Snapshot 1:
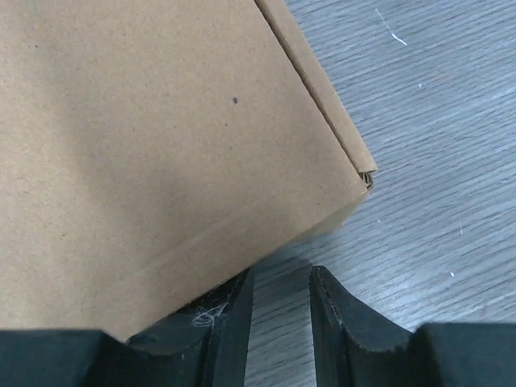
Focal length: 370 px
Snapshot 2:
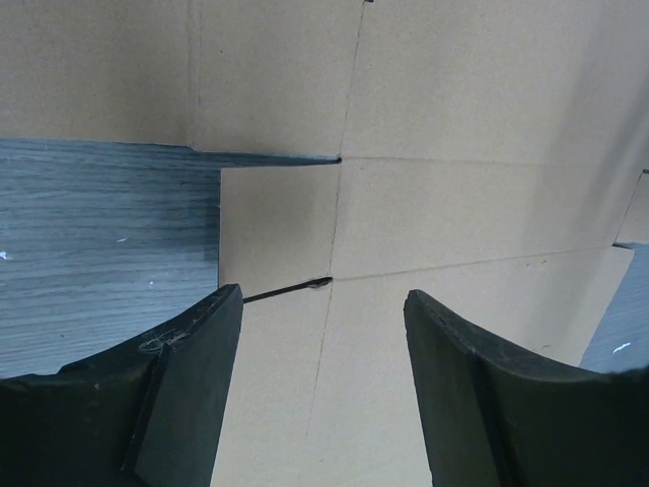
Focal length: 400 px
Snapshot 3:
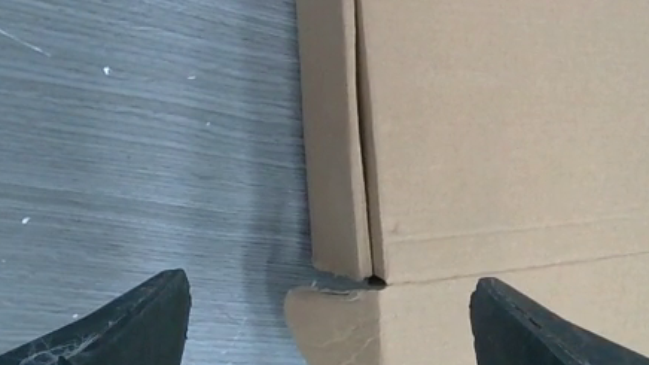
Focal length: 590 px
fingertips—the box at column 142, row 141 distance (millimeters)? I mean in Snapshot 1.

~73 millimeters

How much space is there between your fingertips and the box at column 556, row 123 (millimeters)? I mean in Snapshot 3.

~154 millimeters

